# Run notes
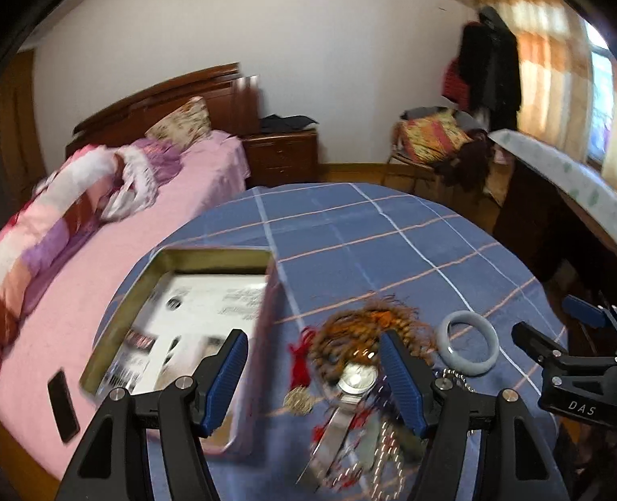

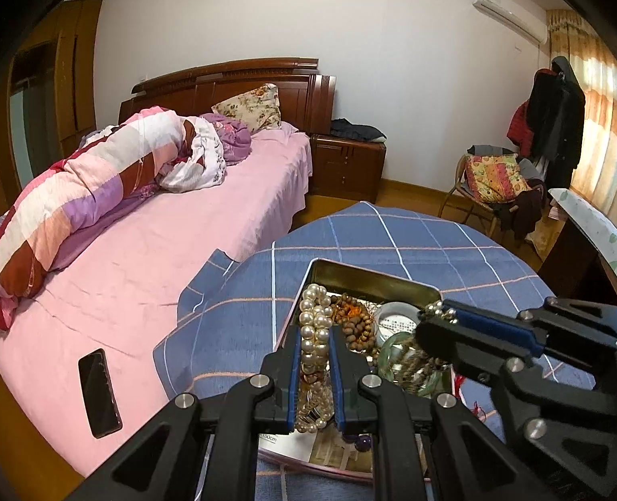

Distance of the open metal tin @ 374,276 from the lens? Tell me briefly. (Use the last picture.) Estimated at 26 cm.
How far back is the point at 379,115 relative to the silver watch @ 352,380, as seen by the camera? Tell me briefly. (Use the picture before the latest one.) 173 cm.
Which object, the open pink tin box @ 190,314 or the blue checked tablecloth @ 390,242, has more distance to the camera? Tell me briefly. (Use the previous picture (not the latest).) Looks like the blue checked tablecloth.
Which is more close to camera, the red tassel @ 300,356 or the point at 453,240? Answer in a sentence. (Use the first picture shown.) It's the red tassel @ 300,356.
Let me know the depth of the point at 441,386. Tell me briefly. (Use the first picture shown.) Somewhere near 6 cm.
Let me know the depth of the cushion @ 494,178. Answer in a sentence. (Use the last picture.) Its depth is about 116 cm.
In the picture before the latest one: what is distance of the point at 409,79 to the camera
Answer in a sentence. Its depth is about 168 cm.
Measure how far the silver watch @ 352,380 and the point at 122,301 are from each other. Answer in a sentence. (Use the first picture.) It's about 23 cm.
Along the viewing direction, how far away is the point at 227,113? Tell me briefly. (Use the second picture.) Estimated at 148 cm.
